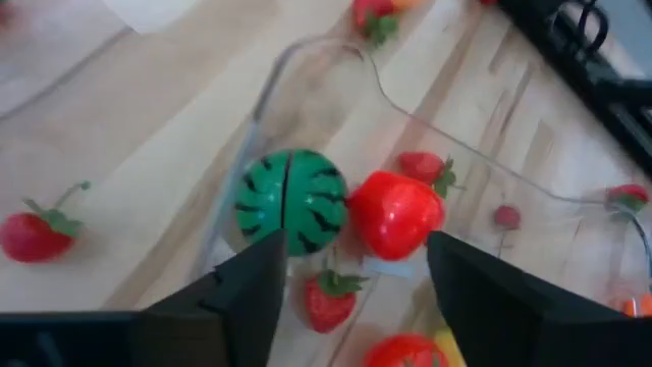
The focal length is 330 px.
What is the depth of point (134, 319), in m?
0.035
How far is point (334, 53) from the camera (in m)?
0.268
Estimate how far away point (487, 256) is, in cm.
8.5
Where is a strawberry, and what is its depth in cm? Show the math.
Location: (331, 289)
Opposite edges: (315, 330), (338, 274)
Size in the image = sqrt((338 - 315)^2 + (330 - 274)^2) = 61 px
Real size ≈ 3.5 cm
Distance = focal length * real size / size in the image = 330 * 3.5 / 61 = 18.9 cm
